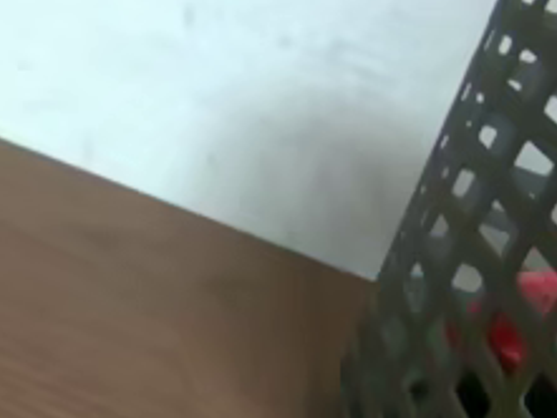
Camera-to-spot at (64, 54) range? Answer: It's roughly 583 millimeters from the lens.
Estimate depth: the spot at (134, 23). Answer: I'd estimate 578 millimeters.
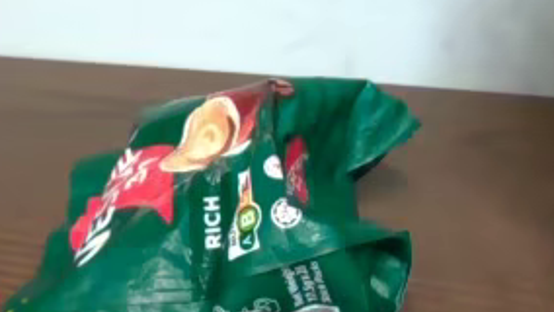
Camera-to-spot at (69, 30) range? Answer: It's roughly 664 millimeters from the lens.
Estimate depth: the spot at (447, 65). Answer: I'd estimate 599 millimeters.
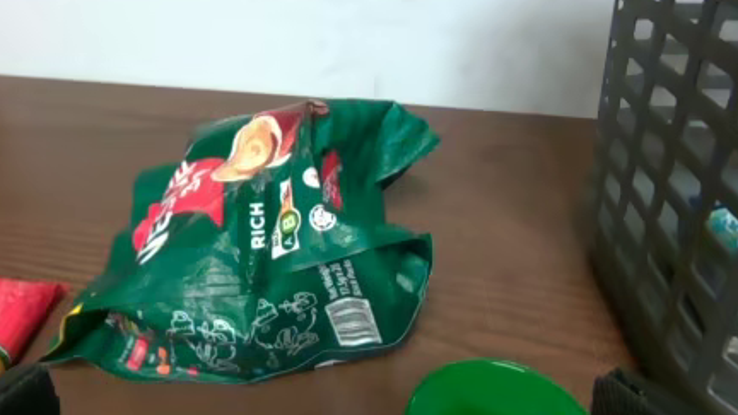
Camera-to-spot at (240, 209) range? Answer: It's roughly 286 millimeters from the lens.
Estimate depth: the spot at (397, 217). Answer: I'd estimate 437 millimeters.
